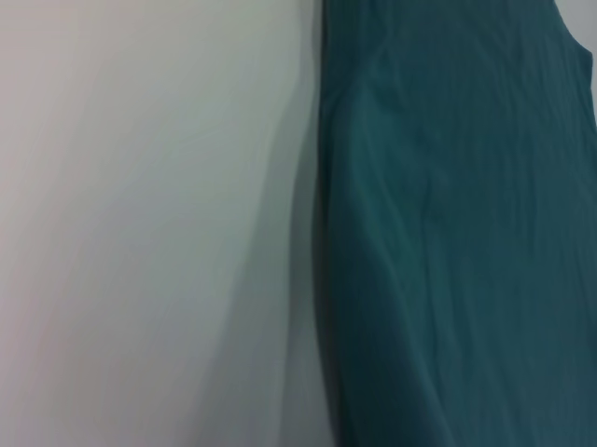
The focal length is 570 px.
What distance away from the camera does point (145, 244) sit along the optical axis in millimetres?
167

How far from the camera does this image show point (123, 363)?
153mm

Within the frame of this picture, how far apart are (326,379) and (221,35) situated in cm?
13.6

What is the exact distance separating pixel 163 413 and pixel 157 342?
0.02 metres

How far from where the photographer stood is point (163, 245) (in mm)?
172

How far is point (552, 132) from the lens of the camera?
21.30 inches

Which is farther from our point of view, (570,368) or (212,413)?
(570,368)

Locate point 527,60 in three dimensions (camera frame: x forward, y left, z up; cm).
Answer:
(54.1, -22.2, 15.7)

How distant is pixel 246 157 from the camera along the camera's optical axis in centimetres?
21.0

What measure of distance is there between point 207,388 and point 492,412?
188 millimetres

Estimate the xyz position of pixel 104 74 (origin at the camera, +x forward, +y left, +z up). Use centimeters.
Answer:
(17.2, 5.6, 4.6)

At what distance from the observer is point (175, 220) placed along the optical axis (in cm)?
17.8

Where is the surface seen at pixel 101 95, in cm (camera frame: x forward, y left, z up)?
(16.9, 5.6, 3.9)

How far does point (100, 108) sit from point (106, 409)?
8.5 centimetres

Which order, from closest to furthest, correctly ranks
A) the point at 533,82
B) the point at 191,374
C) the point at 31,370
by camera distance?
the point at 31,370 → the point at 191,374 → the point at 533,82

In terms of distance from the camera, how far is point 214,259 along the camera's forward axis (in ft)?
0.61

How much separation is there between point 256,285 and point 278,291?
0.01 m

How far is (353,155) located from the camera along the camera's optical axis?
25.2cm

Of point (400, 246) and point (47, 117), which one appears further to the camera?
point (400, 246)

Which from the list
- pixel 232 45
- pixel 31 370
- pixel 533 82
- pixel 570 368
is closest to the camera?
pixel 31 370

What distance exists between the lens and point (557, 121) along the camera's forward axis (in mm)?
567

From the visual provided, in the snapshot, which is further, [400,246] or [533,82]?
[533,82]
